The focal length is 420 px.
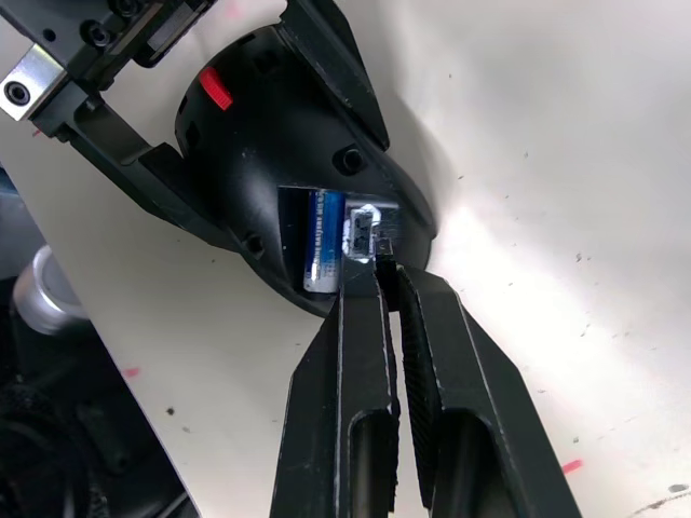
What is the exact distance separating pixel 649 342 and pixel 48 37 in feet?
0.637

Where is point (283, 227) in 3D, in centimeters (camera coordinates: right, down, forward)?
(-1.9, -0.9, 12.9)

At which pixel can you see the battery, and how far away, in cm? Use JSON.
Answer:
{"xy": [323, 250], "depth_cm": 13.0}

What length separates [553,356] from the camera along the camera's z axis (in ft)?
0.461

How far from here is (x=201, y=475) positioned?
180mm

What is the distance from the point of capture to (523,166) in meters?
0.141

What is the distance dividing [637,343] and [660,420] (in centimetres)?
2.5

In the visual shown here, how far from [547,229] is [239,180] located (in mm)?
102

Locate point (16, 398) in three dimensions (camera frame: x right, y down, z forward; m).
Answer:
(-0.242, 0.105, 0.306)

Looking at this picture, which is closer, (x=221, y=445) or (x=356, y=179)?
(x=356, y=179)

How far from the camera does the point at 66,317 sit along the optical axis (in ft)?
1.082

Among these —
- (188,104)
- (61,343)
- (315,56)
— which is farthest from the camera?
(61,343)

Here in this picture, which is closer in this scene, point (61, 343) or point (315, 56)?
point (315, 56)

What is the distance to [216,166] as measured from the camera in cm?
13.8

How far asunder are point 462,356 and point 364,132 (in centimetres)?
8.1

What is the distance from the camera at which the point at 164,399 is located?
18.4 cm

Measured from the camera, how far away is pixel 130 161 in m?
0.131

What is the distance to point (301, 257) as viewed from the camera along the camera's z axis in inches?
5.27
